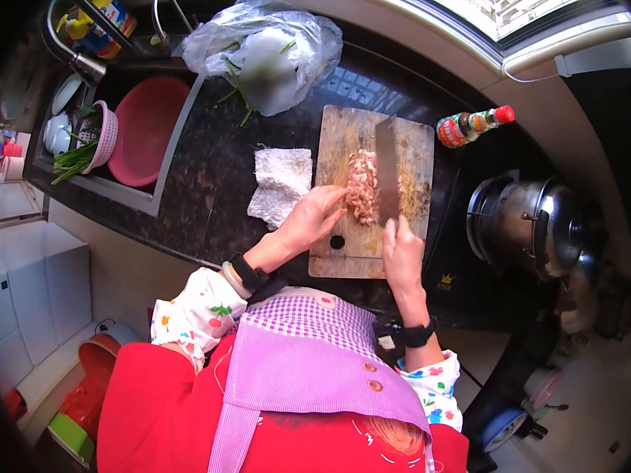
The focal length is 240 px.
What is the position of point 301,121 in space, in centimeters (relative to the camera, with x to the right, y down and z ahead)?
(-3.2, -23.1, 44.8)

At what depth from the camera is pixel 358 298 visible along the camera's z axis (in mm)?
510

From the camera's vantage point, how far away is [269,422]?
5.59 inches

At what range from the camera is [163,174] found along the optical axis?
43.6 cm

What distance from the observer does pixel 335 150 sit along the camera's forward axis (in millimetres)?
443

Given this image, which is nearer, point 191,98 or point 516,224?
point 516,224

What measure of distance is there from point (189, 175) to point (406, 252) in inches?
17.09

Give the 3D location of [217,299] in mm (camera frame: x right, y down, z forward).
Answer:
(-134, 85, 299)

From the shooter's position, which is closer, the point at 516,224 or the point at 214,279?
the point at 214,279

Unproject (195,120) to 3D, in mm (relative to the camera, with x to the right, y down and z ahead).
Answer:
(-258, -243, 423)

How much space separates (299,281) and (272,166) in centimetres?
23.8

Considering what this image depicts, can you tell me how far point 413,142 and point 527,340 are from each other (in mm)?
903

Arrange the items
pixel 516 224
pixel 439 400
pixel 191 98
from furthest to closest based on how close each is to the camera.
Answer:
pixel 191 98 → pixel 516 224 → pixel 439 400

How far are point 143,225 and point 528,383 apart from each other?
1.486 metres

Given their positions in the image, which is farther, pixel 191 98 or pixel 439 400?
pixel 191 98

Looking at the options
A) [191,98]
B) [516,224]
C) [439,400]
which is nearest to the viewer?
[439,400]

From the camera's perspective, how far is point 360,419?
16.7cm

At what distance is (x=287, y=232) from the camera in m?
0.346

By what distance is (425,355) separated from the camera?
12.29 inches

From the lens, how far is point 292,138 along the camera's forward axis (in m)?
0.449

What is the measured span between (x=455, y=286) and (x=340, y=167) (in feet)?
1.354

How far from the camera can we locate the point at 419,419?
0.535 ft

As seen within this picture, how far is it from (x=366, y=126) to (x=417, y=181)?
0.518 feet
